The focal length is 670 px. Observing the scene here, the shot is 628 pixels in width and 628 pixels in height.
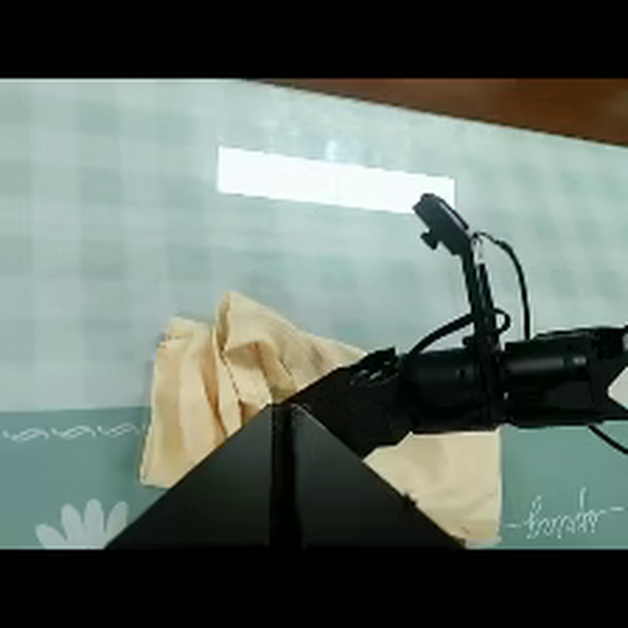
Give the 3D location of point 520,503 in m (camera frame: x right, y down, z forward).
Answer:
(0.224, 0.176, 0.663)

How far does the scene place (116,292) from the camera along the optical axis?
581 mm

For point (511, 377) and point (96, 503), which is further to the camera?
point (96, 503)

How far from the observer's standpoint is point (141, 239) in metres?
0.61

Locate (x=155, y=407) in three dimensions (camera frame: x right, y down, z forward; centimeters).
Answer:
(-11.2, 6.8, 55.3)

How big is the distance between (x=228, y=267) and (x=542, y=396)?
32.6 cm

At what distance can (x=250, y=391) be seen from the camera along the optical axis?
0.59 metres

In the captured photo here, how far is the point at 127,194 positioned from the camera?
24.62 inches

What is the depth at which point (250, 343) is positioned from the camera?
0.59 meters

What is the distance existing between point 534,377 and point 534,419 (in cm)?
2.9

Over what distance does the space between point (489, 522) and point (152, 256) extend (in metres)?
0.40

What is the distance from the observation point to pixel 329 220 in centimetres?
71.2

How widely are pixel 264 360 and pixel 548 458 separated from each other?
1.066ft

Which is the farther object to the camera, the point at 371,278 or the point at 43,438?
the point at 371,278

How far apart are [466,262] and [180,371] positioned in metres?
0.26

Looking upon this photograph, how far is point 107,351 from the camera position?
0.56 m

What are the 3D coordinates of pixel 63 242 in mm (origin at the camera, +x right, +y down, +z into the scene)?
(-198, -71, 581)

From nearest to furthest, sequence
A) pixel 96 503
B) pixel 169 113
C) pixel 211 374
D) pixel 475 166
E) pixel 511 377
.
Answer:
pixel 511 377
pixel 96 503
pixel 211 374
pixel 169 113
pixel 475 166

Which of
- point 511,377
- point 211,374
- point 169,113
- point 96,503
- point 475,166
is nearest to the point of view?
point 511,377

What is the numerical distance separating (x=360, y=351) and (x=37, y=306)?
29.6 centimetres

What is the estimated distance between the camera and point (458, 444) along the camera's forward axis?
2.164ft

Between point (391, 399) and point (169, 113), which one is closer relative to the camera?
point (391, 399)

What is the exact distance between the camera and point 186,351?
0.58 metres
